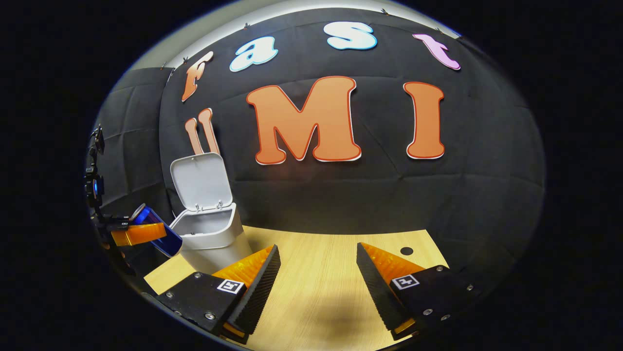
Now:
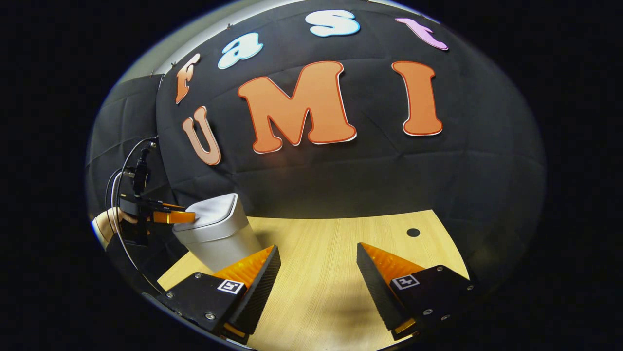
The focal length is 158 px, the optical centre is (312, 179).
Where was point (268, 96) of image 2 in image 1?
[277, 106]
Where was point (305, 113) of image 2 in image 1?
[313, 128]
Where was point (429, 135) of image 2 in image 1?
[430, 158]
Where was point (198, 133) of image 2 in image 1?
[200, 136]
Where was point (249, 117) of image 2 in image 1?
[255, 126]
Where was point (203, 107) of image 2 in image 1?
[209, 109]
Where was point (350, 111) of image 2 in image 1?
[357, 131]
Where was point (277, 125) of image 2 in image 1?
[283, 137]
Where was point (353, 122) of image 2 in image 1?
[358, 141]
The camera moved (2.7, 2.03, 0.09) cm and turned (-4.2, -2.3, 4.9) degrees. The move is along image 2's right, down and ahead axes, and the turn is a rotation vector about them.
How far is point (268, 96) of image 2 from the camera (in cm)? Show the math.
Match in image 1: (277, 106)
Lens distortion: too large to triangulate
Depth by eye ~ 47.1 cm
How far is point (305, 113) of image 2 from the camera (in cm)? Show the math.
Match in image 1: (313, 128)
Lens distortion: too large to triangulate
Depth by eye ~ 48.3 cm
